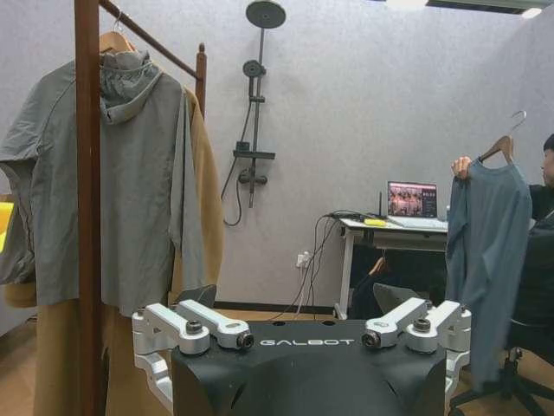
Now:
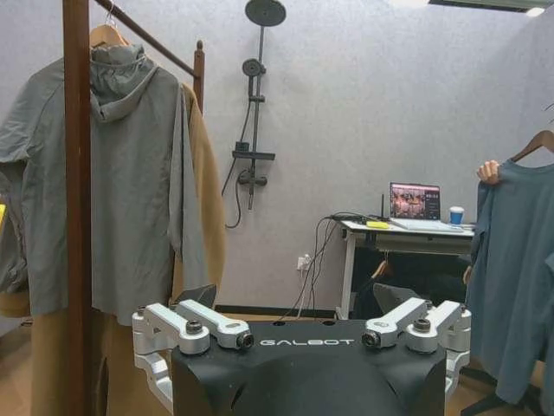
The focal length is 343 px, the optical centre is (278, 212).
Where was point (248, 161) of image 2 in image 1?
[248, 160]
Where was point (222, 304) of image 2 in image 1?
[221, 301]
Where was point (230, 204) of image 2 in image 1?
[231, 203]
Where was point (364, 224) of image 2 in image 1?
[362, 221]
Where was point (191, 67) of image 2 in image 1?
[193, 69]
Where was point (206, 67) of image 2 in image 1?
[208, 68]
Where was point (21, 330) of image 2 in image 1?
[27, 325]
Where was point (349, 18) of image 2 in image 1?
[347, 20]
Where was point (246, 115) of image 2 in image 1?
[246, 115]
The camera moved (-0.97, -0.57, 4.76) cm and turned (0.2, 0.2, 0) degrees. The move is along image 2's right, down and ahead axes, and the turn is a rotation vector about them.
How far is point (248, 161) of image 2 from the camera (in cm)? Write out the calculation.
In image 1: (248, 160)
Lens distortion: small
Corrected for the turn = (248, 160) rotated by (-0.2, -0.2, 0) degrees = (247, 161)
Disparity in x = 247 - 248 = -1 px, too small to triangulate
Depth by eye ~ 228.1 cm
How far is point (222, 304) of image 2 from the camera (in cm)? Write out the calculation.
In image 1: (221, 301)
Lens distortion: small
Corrected for the turn = (221, 301) rotated by (-0.2, -0.2, 0) degrees = (220, 302)
Disparity in x = 220 - 222 = -2 px, too small to triangulate
Depth by eye ~ 238.0 cm
